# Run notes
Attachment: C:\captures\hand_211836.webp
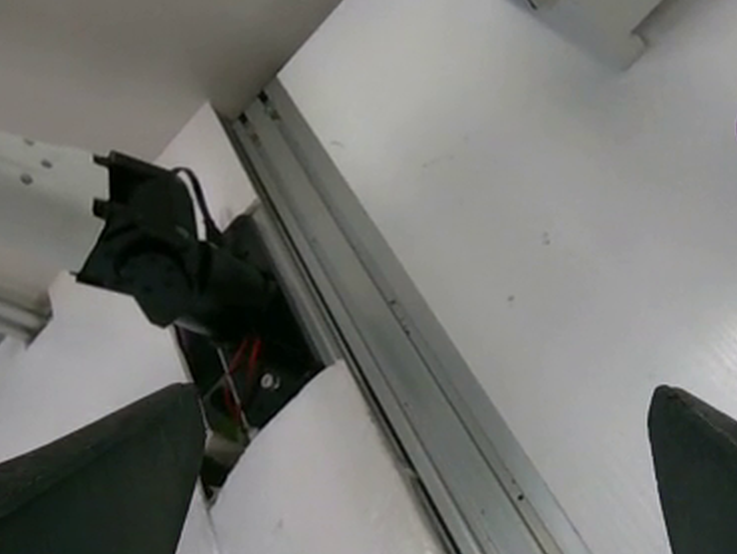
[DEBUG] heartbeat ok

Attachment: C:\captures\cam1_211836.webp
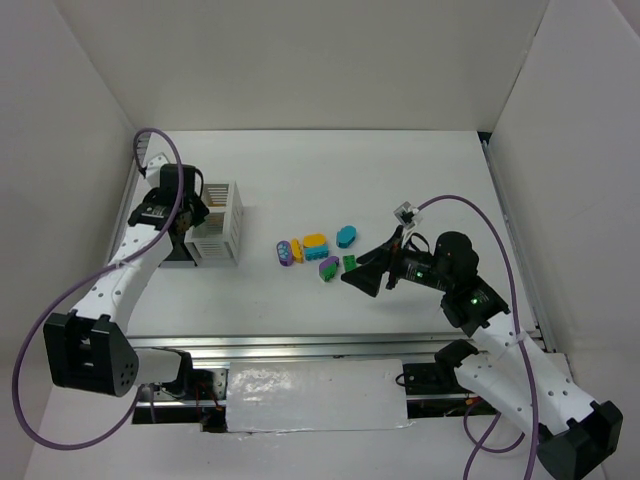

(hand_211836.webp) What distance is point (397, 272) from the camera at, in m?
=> 0.53 m.
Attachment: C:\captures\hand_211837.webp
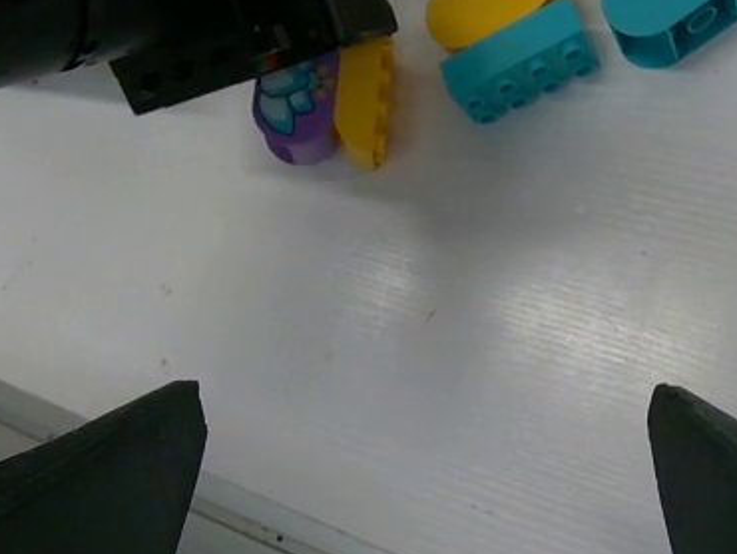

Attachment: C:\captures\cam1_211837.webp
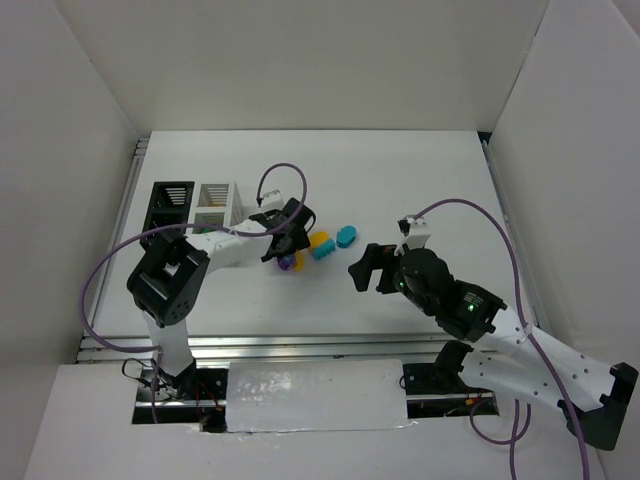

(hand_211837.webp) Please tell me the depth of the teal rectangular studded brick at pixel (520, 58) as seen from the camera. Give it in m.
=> 0.33 m.
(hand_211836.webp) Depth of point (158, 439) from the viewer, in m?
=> 0.13 m.
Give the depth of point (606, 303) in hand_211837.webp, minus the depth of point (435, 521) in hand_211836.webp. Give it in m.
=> -0.10 m.
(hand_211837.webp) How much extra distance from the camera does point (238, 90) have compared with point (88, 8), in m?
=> 0.20 m.
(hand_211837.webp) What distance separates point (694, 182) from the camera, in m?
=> 0.31 m.
